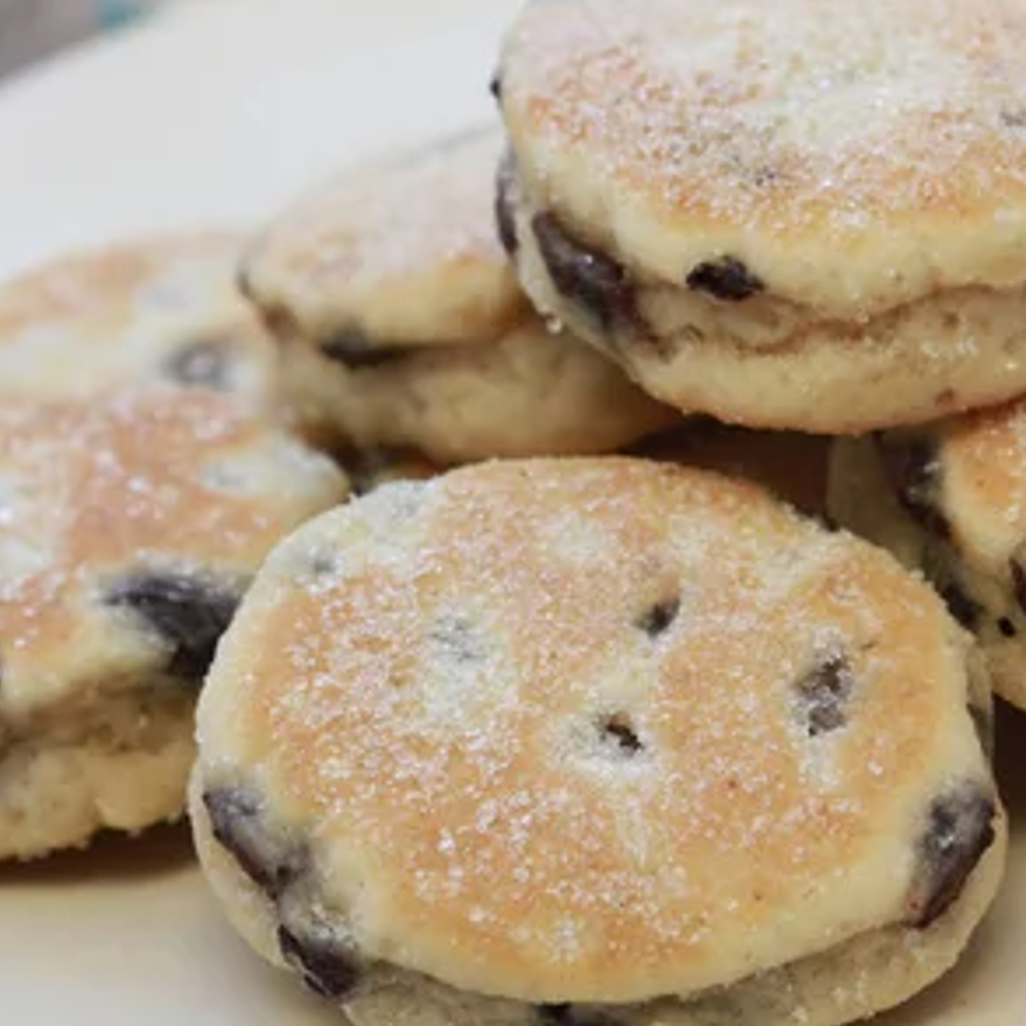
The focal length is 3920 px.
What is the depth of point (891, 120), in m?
0.331
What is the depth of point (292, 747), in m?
0.316
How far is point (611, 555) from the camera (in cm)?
32.9
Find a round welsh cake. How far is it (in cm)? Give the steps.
Pixel: (593, 768)
Edge pixels: (201, 740), (999, 810)
Span in the image = sqrt((999 - 201)^2 + (810 - 740)^2) = 801 px
Real span: about 6.4 cm
Depth = focal length * real span / span in the image = 3920 * 6.4 / 801 = 31.3 cm
